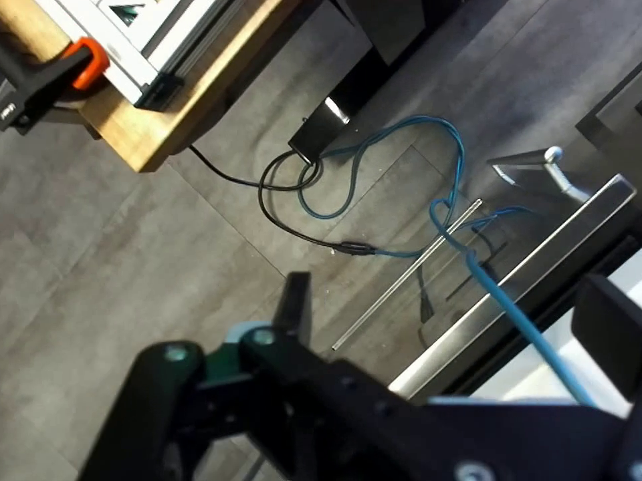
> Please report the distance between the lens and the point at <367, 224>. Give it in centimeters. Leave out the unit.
121
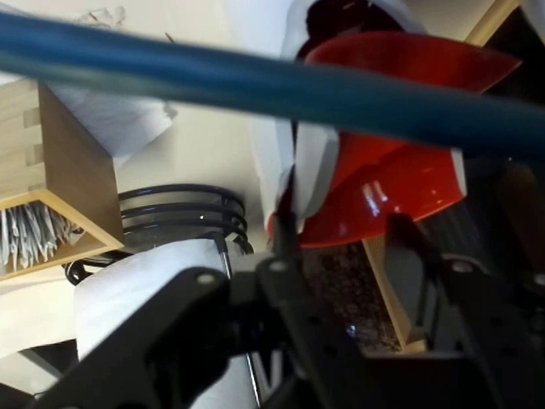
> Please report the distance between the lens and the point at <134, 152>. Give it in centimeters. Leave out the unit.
30
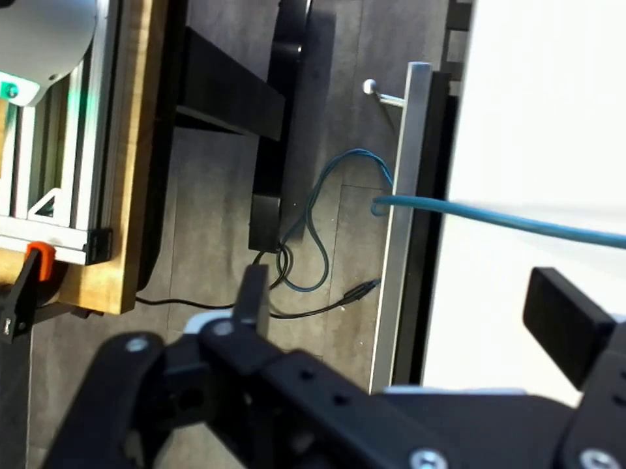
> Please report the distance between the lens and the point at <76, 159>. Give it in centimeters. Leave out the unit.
50
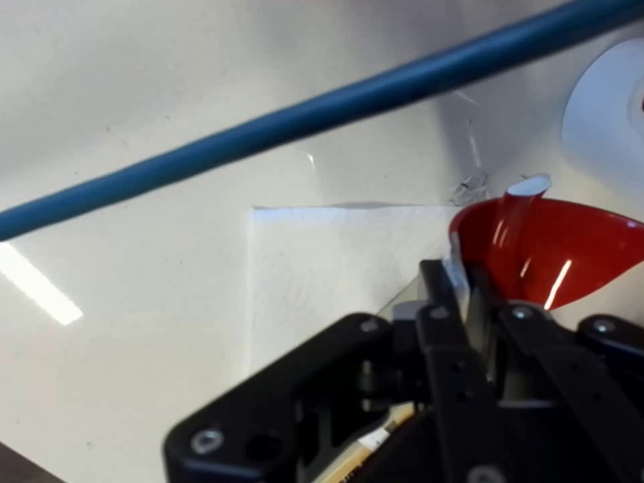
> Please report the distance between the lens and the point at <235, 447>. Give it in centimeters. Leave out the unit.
8
